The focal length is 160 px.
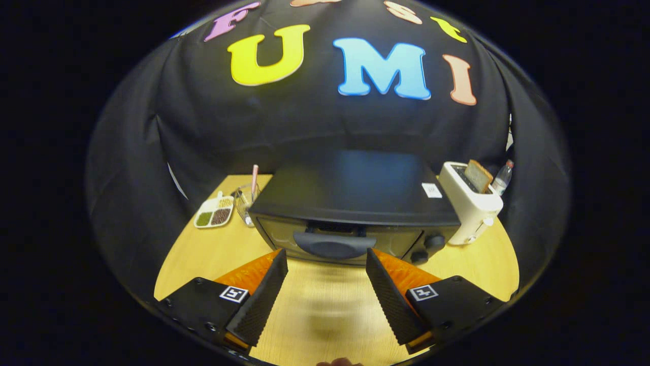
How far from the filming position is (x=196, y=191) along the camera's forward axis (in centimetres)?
50.3

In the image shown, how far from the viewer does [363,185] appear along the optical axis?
0.825ft

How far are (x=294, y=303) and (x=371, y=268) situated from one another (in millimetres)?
233

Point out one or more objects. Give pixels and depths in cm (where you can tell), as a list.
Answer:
- wooden worktop (325, 305): 22.5 cm
- dark door handle (334, 245): 17.6 cm
- white toaster (469, 208)
- black toaster oven (355, 203): 21.8 cm
- pink stick (254, 177)
- clear bottle (502, 178)

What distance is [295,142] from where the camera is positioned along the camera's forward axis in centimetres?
59.1

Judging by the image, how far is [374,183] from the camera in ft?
0.83

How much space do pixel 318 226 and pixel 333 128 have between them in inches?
18.61

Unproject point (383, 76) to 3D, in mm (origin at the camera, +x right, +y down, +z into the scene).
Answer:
(197, -457, 441)

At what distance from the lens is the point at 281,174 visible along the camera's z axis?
29.1cm

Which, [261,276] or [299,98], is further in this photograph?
[299,98]

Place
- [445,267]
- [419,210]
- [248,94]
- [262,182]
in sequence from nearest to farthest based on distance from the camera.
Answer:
1. [419,210]
2. [445,267]
3. [248,94]
4. [262,182]

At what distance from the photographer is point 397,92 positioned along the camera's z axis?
1.561 feet

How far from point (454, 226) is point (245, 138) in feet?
2.30

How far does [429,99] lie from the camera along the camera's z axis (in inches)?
18.87

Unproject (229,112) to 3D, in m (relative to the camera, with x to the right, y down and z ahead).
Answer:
(-0.387, -0.324, 0.483)

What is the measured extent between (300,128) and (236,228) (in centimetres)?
44.0

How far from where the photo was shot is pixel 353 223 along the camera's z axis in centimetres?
18.9

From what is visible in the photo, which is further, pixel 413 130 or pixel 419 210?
pixel 413 130
